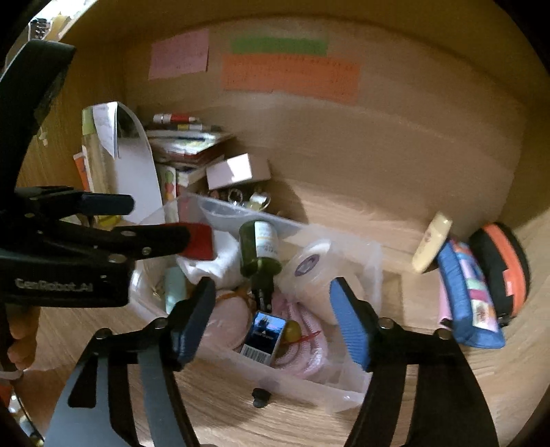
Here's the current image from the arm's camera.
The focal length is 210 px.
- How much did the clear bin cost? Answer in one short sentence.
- I can't tell the clear bin's price from a photo.
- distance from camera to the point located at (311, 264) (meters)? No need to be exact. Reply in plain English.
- 0.19 meters or so.
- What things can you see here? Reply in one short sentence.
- A clear bin holding a dark green bottle and other items sits on a wooden surface, with a stack of papers or books, a small white box, a blue packet and black gripper parts around it.
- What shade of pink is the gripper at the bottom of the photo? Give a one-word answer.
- Black
